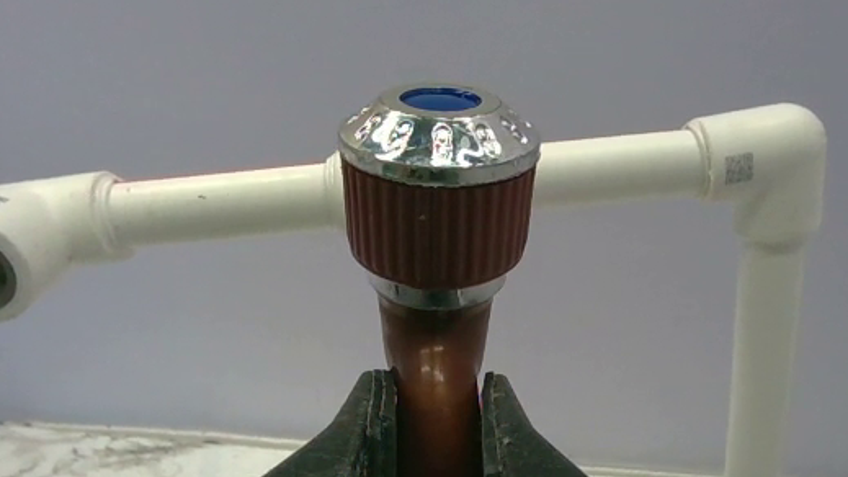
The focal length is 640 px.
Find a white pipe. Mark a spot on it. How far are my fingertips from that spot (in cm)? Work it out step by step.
Where the fingertips would meet: at (443, 392), depth ≈ 14.9 cm
White pipe: at (770, 271), depth ≈ 24.7 cm
Ahead = object depth − fingertip depth = 24.7 − 14.9 = 9.8 cm
Right of the fingertips ≈ 12.3 cm
Down from the fingertips ≈ -3.4 cm
Total distance = √(ahead² + right² + down²) = √(9.8² + 12.3² + (-3.4)²) = 16.1 cm
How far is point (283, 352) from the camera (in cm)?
69.4
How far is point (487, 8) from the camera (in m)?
0.49
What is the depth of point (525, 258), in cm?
57.9
